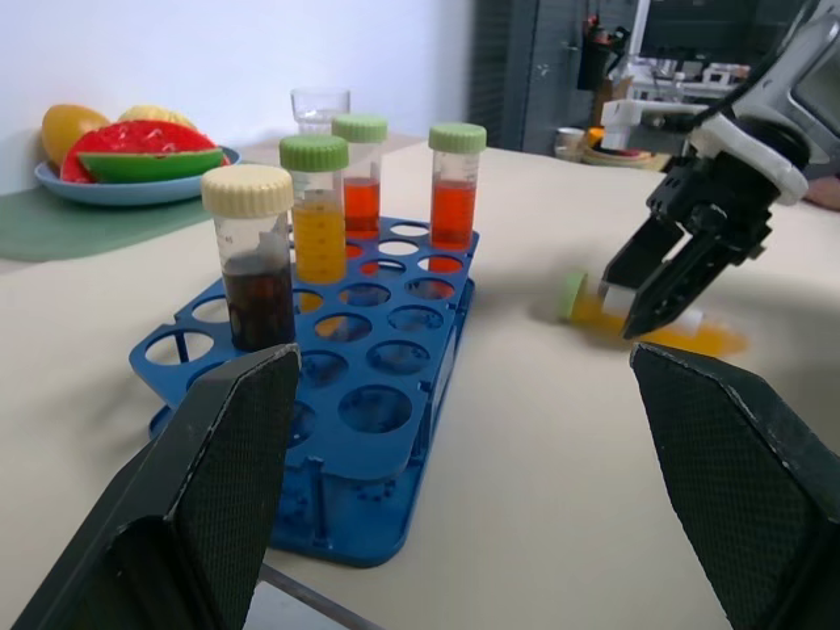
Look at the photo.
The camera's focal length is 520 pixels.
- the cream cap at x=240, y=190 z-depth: 8 inches
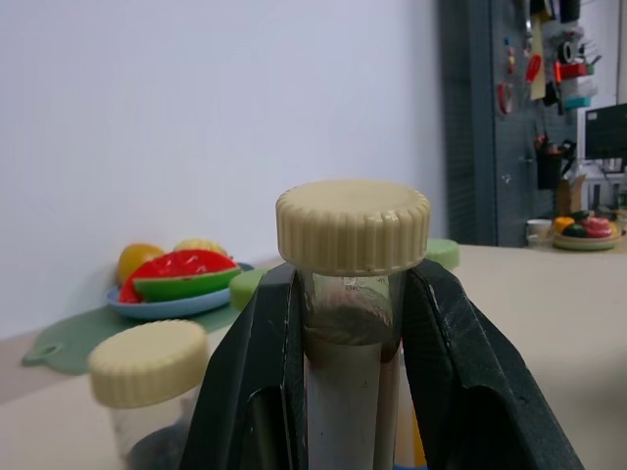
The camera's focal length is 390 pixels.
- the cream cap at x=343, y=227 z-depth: 3 inches
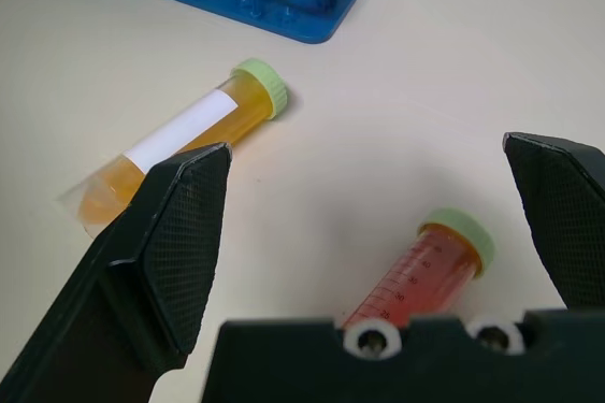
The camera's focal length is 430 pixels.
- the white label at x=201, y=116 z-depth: 8 inches
